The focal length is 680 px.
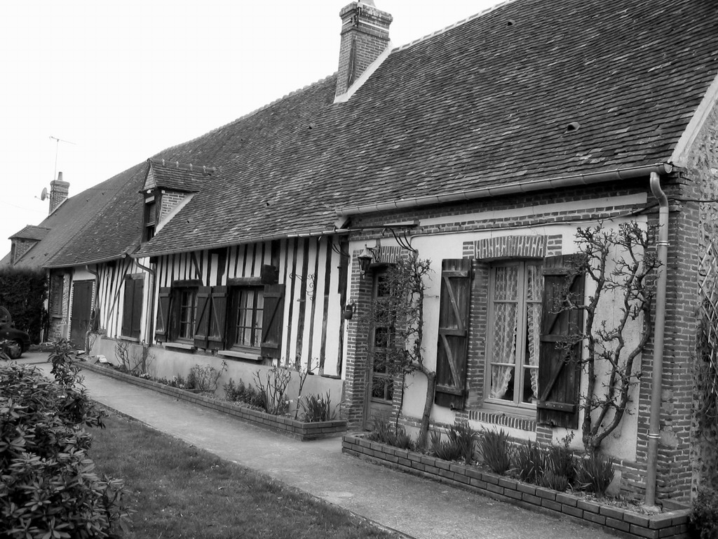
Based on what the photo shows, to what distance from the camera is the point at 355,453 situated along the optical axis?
866 centimetres

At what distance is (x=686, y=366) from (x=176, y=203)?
45.1 feet

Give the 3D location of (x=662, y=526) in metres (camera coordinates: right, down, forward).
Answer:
(2.51, 2.13, 5.63)

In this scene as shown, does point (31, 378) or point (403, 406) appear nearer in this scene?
point (31, 378)

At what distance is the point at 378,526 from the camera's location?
5.89 meters

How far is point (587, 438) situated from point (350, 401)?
13.7ft

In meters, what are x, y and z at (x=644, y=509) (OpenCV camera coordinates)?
(2.52, 2.11, 5.99)

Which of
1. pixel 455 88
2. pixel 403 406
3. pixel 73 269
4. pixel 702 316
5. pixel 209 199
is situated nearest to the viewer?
pixel 702 316

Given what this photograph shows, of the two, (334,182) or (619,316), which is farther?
(334,182)

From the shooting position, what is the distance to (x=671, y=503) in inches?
237

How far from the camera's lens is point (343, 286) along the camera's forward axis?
34.1 ft

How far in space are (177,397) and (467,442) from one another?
7407 mm

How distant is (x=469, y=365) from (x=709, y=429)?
8.50 feet

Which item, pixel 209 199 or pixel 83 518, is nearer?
pixel 83 518

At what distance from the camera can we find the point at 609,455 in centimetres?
652

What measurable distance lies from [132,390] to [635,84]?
36.7 feet

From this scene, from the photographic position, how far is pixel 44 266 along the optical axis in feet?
77.6

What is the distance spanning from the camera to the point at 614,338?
6477 mm

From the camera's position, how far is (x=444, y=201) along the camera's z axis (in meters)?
8.34

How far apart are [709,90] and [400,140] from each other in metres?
5.12

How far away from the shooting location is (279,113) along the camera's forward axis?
17922 millimetres

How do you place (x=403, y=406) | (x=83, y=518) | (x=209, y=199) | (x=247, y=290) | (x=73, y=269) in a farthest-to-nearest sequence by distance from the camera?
(x=73, y=269) > (x=209, y=199) > (x=247, y=290) > (x=403, y=406) > (x=83, y=518)

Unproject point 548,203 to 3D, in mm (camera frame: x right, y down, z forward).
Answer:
(2049, -708, 7344)
